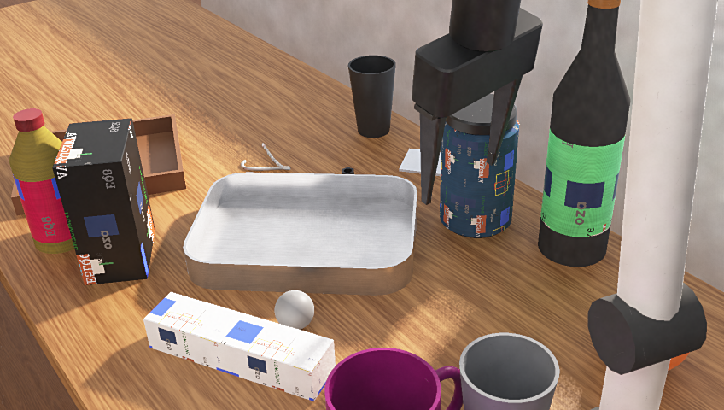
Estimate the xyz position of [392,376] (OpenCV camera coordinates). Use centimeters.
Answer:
(2.5, 14.1, 67.3)

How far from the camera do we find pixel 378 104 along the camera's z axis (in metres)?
1.130

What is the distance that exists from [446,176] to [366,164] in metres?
0.201

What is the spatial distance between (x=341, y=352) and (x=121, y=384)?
0.686ft

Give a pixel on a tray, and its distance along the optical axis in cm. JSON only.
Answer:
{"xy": [305, 234], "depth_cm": 96.1}

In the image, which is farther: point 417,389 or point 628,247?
point 417,389

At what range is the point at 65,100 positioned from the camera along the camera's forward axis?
1.303m

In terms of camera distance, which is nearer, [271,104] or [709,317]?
[709,317]

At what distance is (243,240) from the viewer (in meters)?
0.955

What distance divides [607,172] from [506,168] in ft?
0.370

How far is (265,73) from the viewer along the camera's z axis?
4.485 feet

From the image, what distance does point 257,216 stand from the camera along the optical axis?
0.997 metres

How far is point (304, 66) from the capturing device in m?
1.386

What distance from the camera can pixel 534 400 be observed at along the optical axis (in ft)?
1.945

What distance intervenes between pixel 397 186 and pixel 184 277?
0.917ft

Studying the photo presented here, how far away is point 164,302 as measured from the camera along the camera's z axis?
808mm

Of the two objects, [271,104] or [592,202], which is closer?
[592,202]

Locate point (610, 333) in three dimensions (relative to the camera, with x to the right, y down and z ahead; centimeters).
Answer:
(17.7, 9.1, 58.1)
